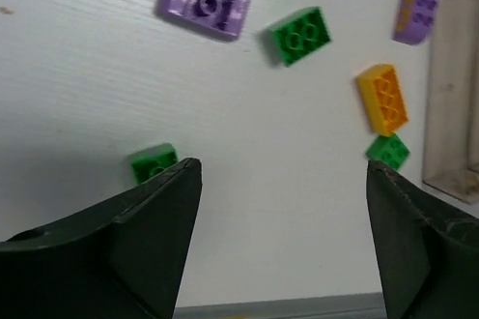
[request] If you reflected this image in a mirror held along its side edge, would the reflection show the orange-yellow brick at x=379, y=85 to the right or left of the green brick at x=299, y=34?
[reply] left
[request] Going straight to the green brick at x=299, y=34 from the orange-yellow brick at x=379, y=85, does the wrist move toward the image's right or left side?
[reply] left
